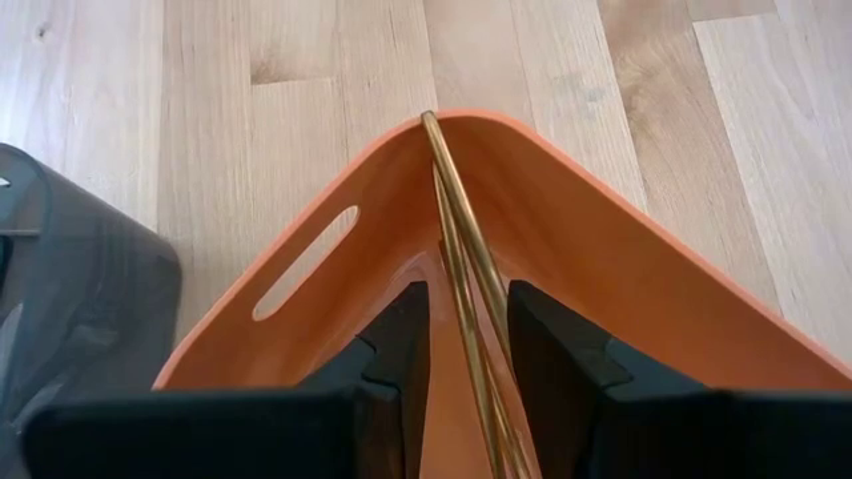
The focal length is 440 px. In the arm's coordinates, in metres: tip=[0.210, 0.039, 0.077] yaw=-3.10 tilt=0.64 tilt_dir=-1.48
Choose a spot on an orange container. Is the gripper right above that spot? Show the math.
Orange container: pixel (639, 266)
Spot straight below the gripper: (456, 335)
Offset right in the image ≈ 0.058 m
Offset up in the image ≈ 0.018 m
Image right, in the arm's axes = (cos(yaw), sin(yaw)) = (cos(-3.10), sin(-3.10)) = (-0.999, -0.042)
Image up, in the arm's axes = (-sin(yaw), cos(yaw)) = (0.042, -0.999)
Move = offset right * image right + offset up * image up = 0.058 * (-0.999, -0.042) + 0.018 * (0.042, -0.999) = (-0.057, -0.020) m
New position = tip + move = (0.210, 0.039) + (-0.057, -0.020) = (0.153, 0.019) m
Distance to move = sqrt((-0.057)^2 + (-0.020)^2) = 0.060 m
Lined up (within 0.02 m)? 0.060 >= 0.02, so no
